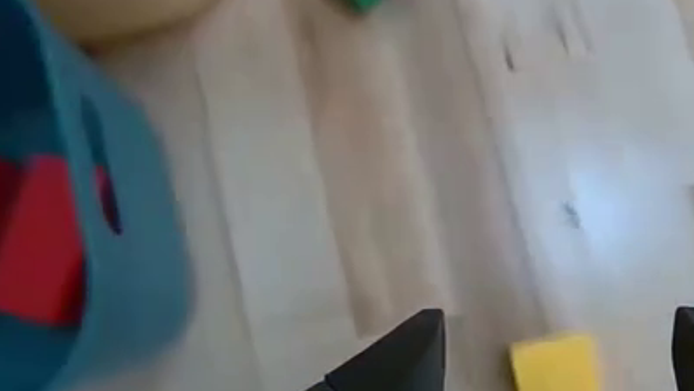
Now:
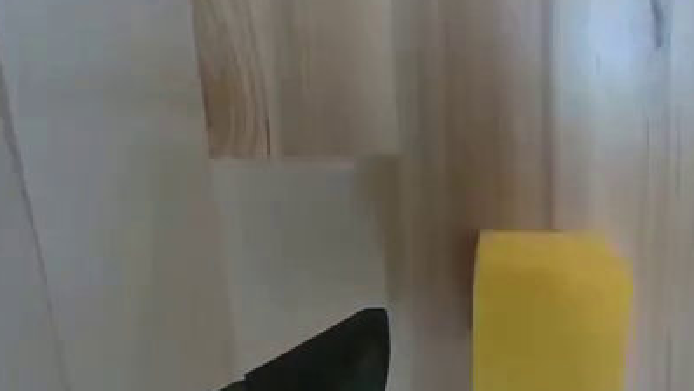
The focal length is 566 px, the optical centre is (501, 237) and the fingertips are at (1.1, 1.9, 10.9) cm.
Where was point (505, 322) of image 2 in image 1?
[533, 375]
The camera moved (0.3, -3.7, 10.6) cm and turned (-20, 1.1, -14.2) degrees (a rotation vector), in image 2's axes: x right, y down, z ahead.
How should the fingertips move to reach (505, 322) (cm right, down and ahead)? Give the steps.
Match in image 1: (533, 375)
Lens distortion: small
Without the rotation = (533, 375) rotated by (20, -1.1, 14.2) degrees = (512, 179)
Shift in y = 179 − 322 = -143 px
Pixels from centre = 179 − 237 = -58 px
Depth = (focal length × move down − pixels from centre × move ahead) ÷ shift = (566 × (-3.7) − (-58) × 10.6) ÷ (-143) = (-2094.2 − (-614.8)) ÷ (-143) = -1479.4 ÷ (-143) = 10.3 cm
Right of the camera = (x − centre x) × depth ÷ focal length = (505 − 501) × 10.3 ÷ 566 = 0.1 cm
Down from the camera = (y − centre y) × depth ÷ focal length = (322 − 237) × 10.3 ÷ 566 = 1.5 cm
Offset = (right, down, depth) − fingertips = (0.1, 1.5, 10.3) − (1.1, 1.9, 10.9) = (-1.0, -0.4, -0.6) cm
Is that point where the fingertips would close? yes
